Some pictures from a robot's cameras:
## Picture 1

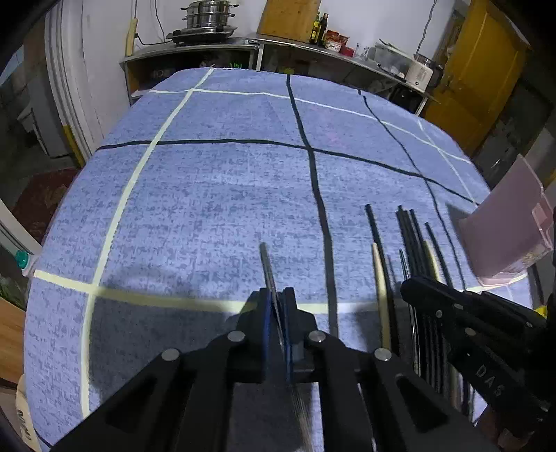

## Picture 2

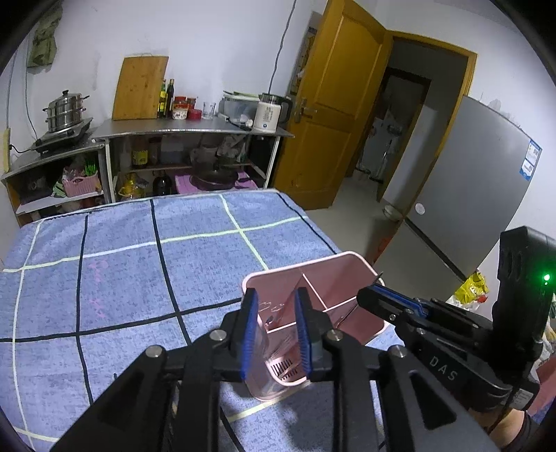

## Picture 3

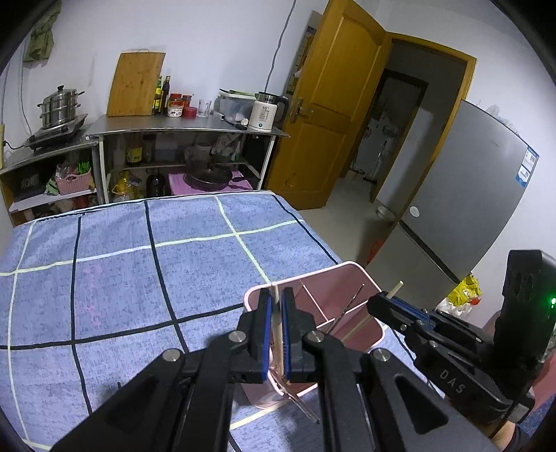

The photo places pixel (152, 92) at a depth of 914 mm.
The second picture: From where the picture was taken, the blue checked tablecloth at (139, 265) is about 301 mm away.
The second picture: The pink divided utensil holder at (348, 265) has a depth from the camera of 246 mm.
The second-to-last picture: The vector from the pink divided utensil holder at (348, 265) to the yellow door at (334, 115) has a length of 1555 mm.
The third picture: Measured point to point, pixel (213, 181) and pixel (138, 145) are 577 mm apart.
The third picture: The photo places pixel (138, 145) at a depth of 1050 mm.
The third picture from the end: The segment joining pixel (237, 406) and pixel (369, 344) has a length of 92 mm.
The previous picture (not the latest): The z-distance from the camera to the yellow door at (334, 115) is 1398 mm.
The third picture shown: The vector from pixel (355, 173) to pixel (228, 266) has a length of 3562 mm.
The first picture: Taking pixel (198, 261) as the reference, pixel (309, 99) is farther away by 163 mm.
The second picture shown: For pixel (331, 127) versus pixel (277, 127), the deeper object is pixel (331, 127).
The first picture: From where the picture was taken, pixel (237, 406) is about 89 mm away.
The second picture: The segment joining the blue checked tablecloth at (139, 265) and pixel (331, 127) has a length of 1636 mm.
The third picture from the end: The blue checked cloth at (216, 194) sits 158 mm from the camera.
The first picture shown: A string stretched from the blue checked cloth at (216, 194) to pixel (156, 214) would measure 48 mm.
